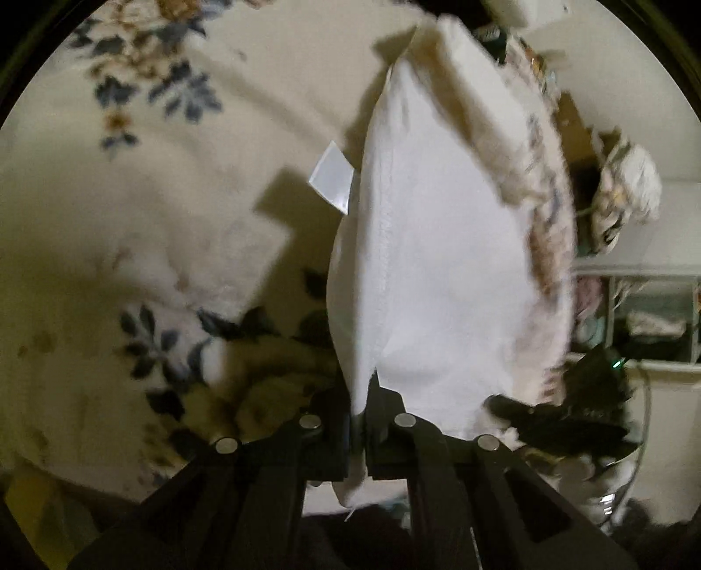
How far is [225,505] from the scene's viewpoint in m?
0.04

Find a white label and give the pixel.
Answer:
(331, 178)

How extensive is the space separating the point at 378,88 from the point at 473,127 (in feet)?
0.38

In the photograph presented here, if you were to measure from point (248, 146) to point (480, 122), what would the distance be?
216 mm

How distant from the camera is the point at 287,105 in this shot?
0.340 feet

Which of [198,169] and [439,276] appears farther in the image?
[439,276]

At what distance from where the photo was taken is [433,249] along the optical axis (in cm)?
19.5

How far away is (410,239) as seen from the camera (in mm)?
179

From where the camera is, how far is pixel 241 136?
0.309 ft

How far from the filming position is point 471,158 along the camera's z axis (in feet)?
0.70

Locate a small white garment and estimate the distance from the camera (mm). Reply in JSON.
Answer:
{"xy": [430, 263], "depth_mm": 193}

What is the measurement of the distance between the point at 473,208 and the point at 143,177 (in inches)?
9.81

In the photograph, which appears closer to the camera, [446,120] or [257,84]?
[257,84]

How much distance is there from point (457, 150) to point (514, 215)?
0.389 ft

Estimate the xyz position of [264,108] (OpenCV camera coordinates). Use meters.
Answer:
(-0.041, -0.088, 0.098)

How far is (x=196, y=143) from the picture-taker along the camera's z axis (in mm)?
84

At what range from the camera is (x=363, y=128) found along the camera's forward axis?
0.441 feet

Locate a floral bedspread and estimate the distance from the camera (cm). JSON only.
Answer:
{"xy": [132, 219], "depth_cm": 7.6}

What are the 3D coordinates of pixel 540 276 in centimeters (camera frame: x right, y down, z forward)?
(27.7, -3.1, 32.3)

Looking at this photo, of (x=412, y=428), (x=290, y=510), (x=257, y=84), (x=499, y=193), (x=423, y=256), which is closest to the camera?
(x=290, y=510)
